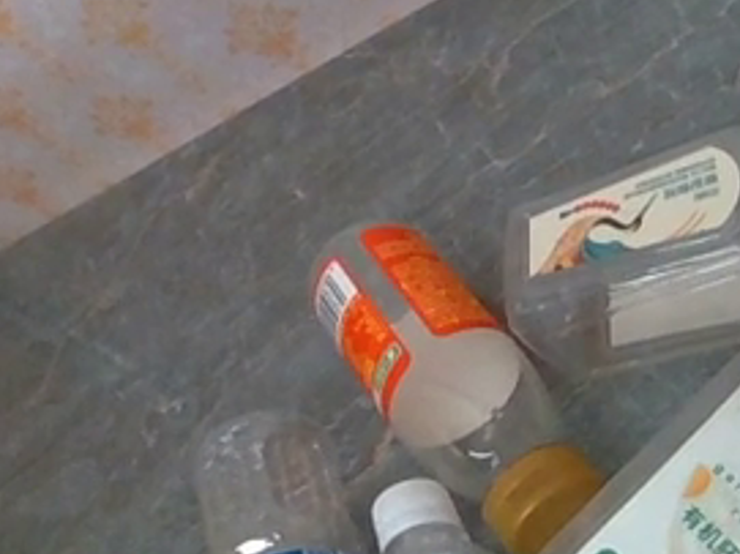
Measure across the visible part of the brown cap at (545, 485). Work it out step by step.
True span ~ 3.7 cm
Endpoints: (500, 533), (578, 452)
Span in pixels = sqrt((578 - 500)**2 + (533 - 452)**2) = 112 px
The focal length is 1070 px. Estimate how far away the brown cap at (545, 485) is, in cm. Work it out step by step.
Distance from the camera = focal length * true span / span in pixels = 1070 * 3.7 / 112 = 35.3 cm
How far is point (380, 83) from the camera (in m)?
0.614
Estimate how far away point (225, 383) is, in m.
0.573
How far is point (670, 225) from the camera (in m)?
0.342
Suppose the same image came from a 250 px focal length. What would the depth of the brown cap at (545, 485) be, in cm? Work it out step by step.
Distance from the camera = focal length * true span / span in pixels = 250 * 3.7 / 112 = 8.3 cm
